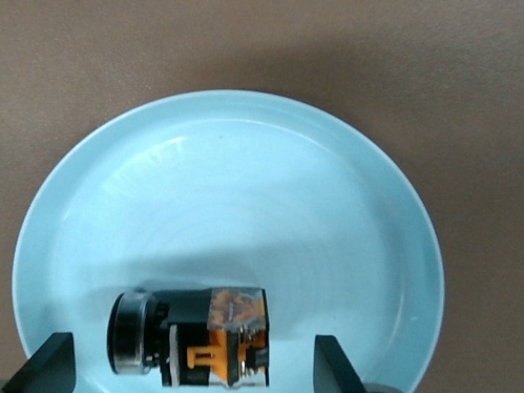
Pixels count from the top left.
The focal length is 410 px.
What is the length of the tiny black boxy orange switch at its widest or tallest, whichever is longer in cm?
roughly 6.5 centimeters
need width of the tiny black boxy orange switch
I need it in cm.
roughly 4.0 centimeters
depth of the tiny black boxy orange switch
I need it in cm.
roughly 16.2 centimeters
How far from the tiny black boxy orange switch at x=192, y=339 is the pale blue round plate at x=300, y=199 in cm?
roughly 7.4 centimeters
